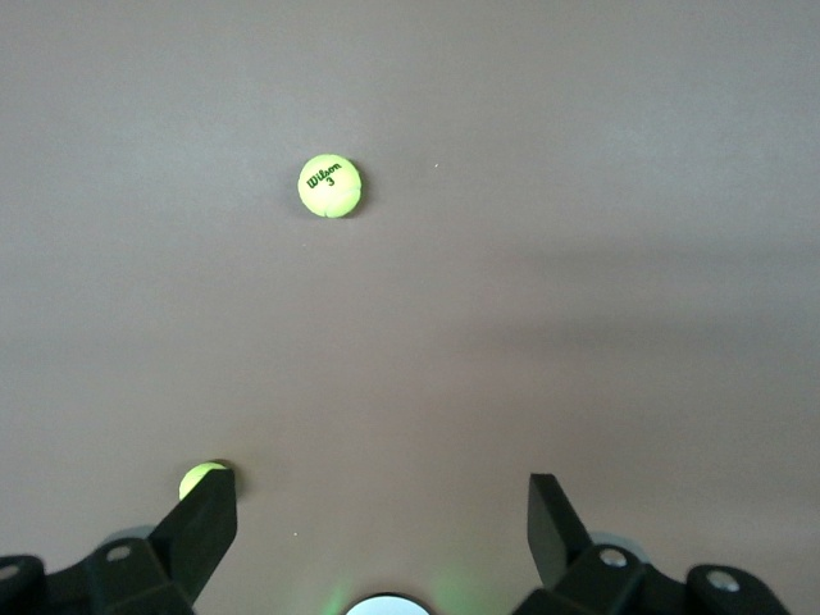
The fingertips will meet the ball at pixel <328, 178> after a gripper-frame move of eighty-one millimetres left, one hundred seventy-two millimetres up and three hundred seventy-seven millimetres forward.
